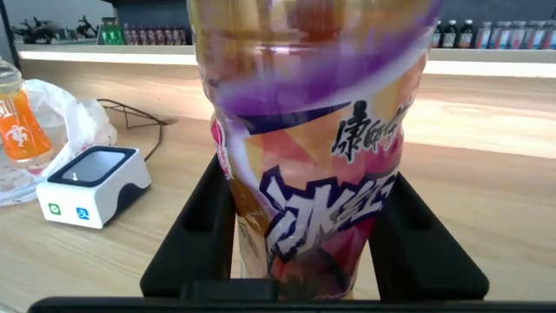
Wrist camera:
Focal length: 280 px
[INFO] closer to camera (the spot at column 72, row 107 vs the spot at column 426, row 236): spot at column 426, row 236
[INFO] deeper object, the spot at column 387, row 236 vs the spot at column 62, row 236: spot at column 62, row 236
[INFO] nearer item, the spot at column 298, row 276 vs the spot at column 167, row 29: spot at column 298, row 276
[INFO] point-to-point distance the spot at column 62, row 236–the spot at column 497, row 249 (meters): 0.520
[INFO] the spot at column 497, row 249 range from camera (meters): 0.304
